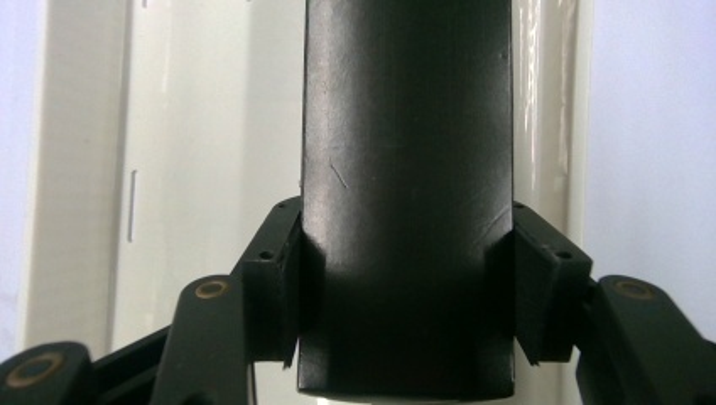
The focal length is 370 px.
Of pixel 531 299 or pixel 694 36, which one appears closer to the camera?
pixel 531 299

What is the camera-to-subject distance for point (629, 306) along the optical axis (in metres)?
0.061

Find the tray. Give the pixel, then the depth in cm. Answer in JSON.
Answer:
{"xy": [203, 152], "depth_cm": 17.4}

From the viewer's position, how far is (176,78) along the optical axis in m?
0.177

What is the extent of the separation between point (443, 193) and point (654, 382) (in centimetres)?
4.8

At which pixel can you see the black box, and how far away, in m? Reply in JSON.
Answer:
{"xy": [406, 194], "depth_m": 0.084}

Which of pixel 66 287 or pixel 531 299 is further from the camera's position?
pixel 66 287

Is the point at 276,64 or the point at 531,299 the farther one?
the point at 276,64

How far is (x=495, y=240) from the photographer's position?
0.272 feet

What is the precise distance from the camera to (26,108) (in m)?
0.192

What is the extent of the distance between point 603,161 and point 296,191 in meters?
0.130

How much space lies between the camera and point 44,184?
149mm

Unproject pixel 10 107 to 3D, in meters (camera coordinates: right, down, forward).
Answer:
(-0.184, -0.051, 0.193)

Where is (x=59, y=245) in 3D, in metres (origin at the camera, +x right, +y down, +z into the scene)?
(-0.128, 0.018, 0.156)

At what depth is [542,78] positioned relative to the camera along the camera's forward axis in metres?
0.149

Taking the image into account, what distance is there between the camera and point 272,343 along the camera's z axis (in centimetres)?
7.5

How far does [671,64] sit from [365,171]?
145 millimetres

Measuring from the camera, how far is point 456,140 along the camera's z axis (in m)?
0.083

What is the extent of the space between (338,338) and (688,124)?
16.0 cm
